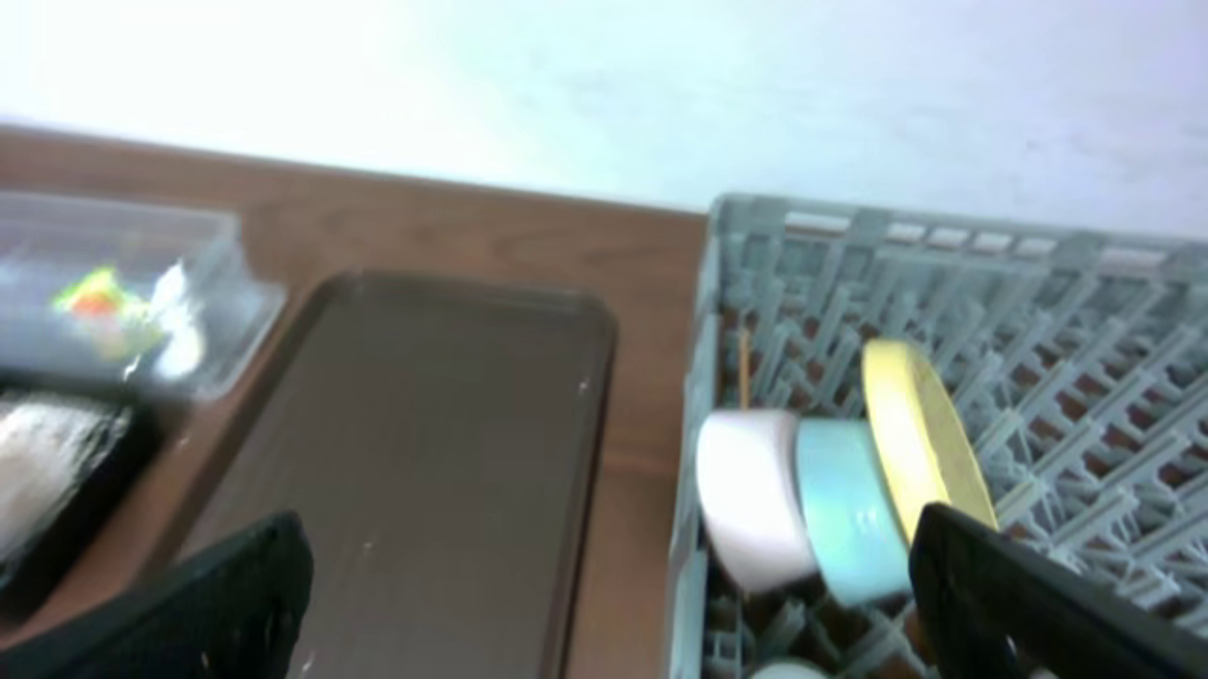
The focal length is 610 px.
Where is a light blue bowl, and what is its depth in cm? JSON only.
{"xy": [857, 538], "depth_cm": 34.1}
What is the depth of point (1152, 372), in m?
0.520
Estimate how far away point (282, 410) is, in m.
0.522
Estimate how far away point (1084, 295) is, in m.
0.537
